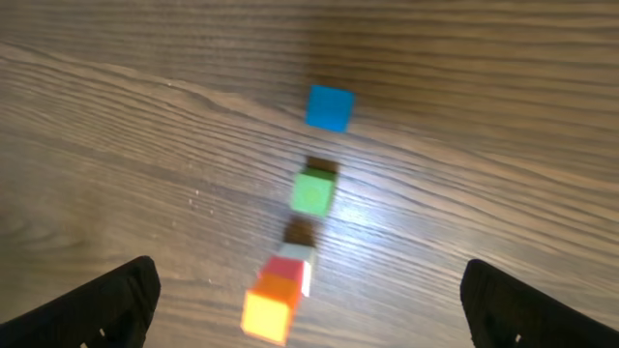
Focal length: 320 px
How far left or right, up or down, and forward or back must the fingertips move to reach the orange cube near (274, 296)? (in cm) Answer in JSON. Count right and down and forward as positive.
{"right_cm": -2.1, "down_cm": 7.6, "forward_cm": 5.7}
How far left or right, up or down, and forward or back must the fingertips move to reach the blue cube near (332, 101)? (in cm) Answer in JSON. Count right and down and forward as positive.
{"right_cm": 1.3, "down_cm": -1.9, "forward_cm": 13.2}
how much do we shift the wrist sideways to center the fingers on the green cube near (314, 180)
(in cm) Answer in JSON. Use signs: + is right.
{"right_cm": 0.2}
